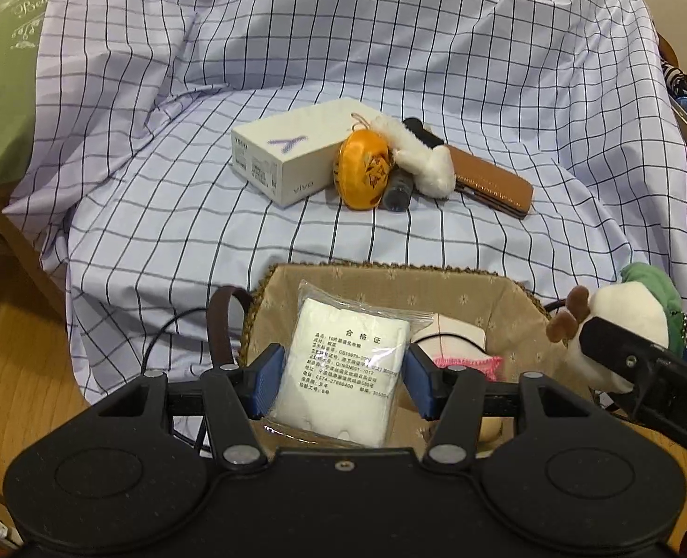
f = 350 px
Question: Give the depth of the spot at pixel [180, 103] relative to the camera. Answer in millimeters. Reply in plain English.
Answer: 423 millimeters or so.

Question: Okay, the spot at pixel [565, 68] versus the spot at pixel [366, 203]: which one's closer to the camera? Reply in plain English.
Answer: The spot at pixel [366, 203] is in front.

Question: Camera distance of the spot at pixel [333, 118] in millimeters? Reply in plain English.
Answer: Depth: 363 millimeters.

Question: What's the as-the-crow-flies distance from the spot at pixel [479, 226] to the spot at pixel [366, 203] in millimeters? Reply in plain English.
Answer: Roughly 118 millimeters.

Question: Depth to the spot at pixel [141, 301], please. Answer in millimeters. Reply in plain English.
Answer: Maybe 279 millimeters.

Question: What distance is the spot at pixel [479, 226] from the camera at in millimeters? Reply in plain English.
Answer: I'd say 335 millimeters.

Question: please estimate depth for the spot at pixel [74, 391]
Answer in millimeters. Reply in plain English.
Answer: Roughly 692 millimeters from the viewpoint.

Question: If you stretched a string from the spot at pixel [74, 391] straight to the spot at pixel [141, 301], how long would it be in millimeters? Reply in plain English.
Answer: That's roughly 731 millimeters.

